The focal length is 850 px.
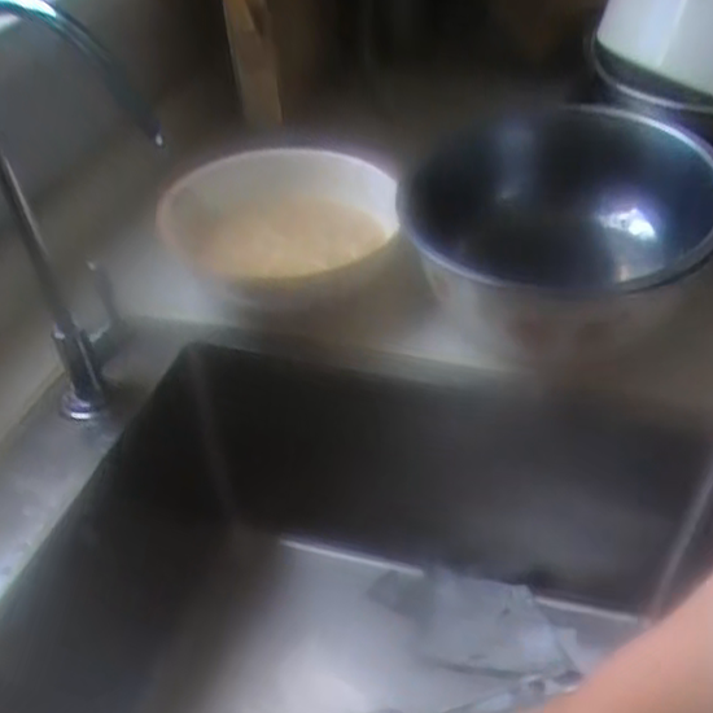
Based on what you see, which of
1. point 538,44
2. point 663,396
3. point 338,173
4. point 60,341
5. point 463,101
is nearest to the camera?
point 60,341

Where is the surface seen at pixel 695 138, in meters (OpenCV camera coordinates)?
(0.220, -0.141, 0.550)

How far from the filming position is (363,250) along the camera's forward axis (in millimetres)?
631

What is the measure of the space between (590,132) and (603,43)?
7.7 cm

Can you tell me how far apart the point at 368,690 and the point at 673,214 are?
38.2 centimetres

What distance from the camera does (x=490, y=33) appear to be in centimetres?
85.8

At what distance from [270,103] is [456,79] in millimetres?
345

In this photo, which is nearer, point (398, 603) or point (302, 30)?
point (398, 603)

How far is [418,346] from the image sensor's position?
55.9 cm

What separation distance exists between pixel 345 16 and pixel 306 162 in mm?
415

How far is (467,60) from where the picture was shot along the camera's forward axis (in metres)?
0.920

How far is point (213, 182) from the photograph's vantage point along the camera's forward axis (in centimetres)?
58.8

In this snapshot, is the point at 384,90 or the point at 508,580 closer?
the point at 508,580

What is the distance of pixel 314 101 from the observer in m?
1.122

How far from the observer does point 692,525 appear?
560 millimetres

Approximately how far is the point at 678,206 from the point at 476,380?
0.172m

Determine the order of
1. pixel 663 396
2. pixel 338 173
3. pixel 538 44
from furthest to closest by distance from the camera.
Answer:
1. pixel 538 44
2. pixel 338 173
3. pixel 663 396

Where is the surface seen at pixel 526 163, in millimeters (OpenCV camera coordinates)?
(118, -133, 590)

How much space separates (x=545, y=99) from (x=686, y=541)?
0.529m

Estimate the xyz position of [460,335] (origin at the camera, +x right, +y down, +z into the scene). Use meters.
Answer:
(0.067, -0.013, 0.542)

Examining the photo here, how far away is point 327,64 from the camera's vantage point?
1.047m

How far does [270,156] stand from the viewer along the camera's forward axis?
0.599 meters

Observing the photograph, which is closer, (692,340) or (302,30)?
(692,340)
